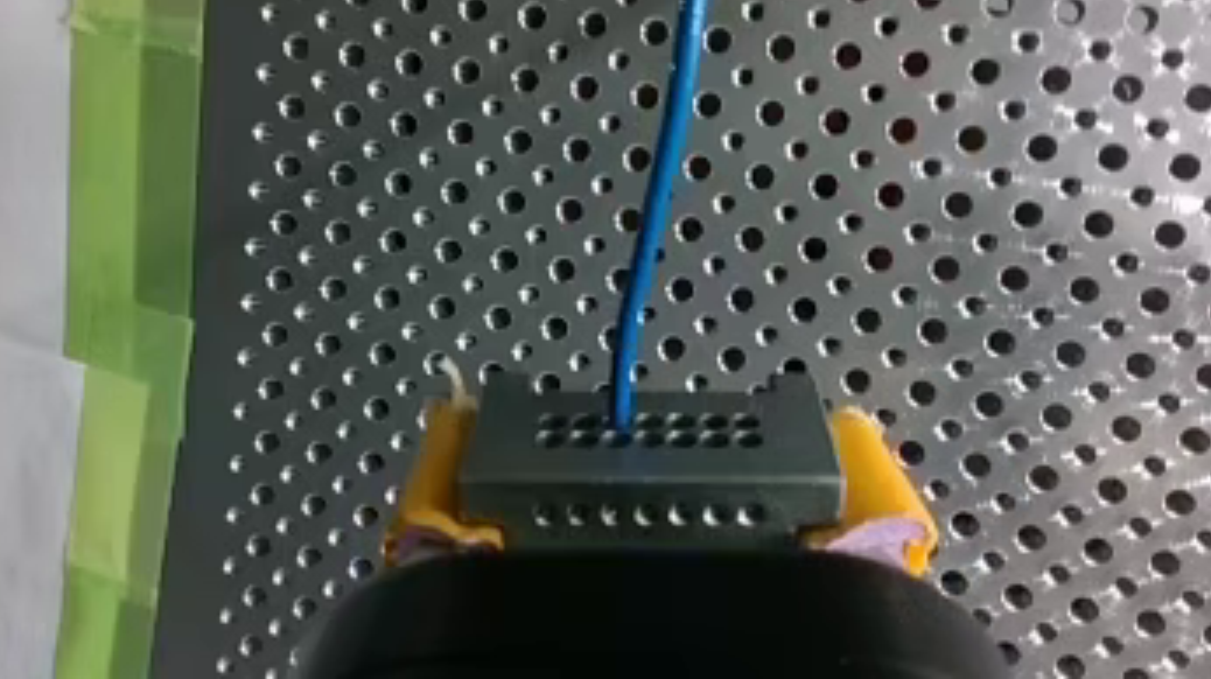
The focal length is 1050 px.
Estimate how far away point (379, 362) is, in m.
0.369
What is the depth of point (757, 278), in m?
0.337
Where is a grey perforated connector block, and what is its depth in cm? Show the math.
Pixel: (719, 477)
Edge pixels: (463, 462), (838, 462)
Span in pixels = 838 − 463 = 375 px
Real span ≈ 4.0 cm
Depth = focal length × real span ÷ span in pixels = 1050 × 4.0 ÷ 375 = 11.2 cm
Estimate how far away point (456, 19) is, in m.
0.343
